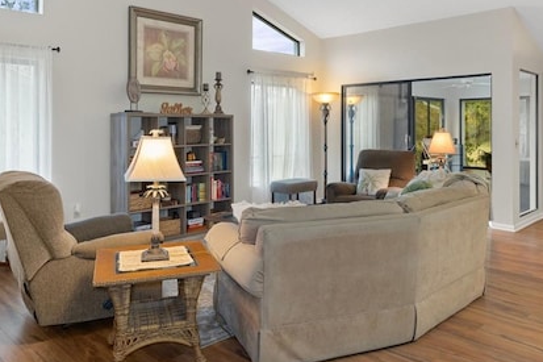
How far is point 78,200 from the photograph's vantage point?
546 cm

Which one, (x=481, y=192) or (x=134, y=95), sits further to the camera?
(x=134, y=95)

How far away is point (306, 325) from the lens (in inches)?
108

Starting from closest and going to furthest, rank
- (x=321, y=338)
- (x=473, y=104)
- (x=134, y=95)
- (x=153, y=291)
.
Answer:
(x=321, y=338), (x=153, y=291), (x=134, y=95), (x=473, y=104)

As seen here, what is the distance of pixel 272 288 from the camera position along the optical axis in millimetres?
2623

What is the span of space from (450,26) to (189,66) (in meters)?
3.56

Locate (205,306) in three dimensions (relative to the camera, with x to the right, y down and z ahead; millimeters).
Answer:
(-490, 935, 3709)

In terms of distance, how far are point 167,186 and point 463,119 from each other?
163 inches

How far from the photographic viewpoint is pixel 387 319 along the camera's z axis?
2.94 meters

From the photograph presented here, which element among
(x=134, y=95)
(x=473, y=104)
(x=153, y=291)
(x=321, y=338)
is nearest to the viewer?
(x=321, y=338)

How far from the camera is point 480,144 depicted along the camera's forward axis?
6.65 m

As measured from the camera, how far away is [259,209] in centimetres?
283

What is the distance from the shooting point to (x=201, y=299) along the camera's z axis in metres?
3.84

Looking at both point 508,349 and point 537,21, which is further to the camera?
point 537,21

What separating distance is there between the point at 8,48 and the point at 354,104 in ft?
16.3

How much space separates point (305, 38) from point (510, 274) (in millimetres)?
4957

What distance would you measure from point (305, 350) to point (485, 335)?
49.8 inches

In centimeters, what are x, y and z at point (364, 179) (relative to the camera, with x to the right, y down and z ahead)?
(126, -2, 651)

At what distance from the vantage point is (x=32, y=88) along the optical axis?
500 centimetres

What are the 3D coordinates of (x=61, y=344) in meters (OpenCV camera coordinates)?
(-1.31, 1.01, 3.11)

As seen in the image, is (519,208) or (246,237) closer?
(246,237)

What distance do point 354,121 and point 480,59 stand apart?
2228 millimetres

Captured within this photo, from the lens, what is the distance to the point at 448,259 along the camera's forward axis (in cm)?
329
